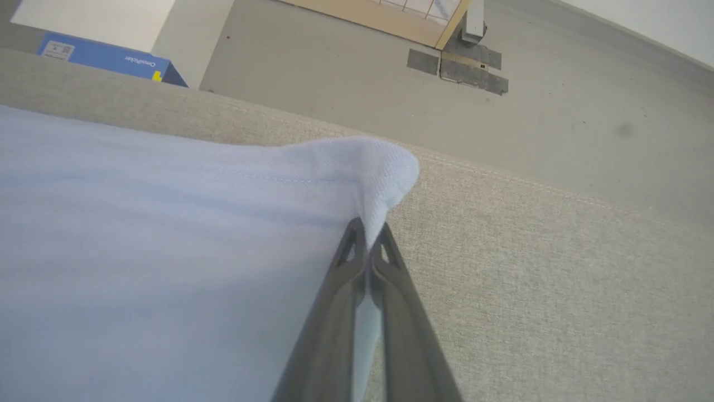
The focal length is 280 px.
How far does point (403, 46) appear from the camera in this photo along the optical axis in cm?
64.5
